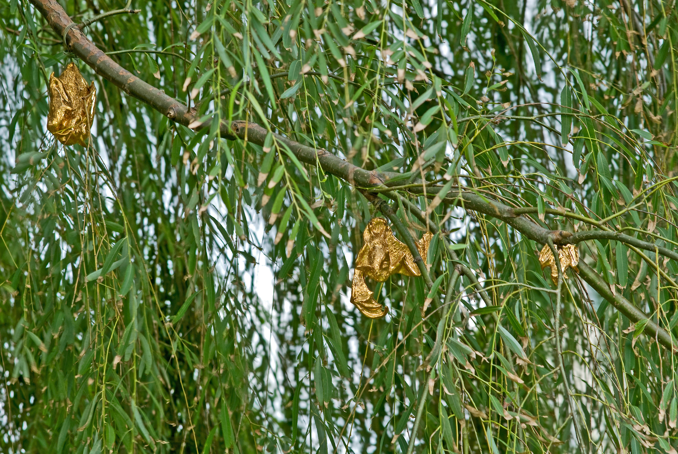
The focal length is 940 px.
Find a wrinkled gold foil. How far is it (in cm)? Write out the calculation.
Position in the image: (381, 264)
Opposite edges: (358, 309), (395, 238)
Apparent size = √((395 - 358)² + (309 - 238)²) = 80 px
Actual size ≈ 15.0 cm
Distance from the camera = focal length · actual size / apparent size = 940 · 15.0 / 80 = 176.2 cm
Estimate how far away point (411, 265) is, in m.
1.75
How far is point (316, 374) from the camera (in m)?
1.85
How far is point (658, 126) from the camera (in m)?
2.18
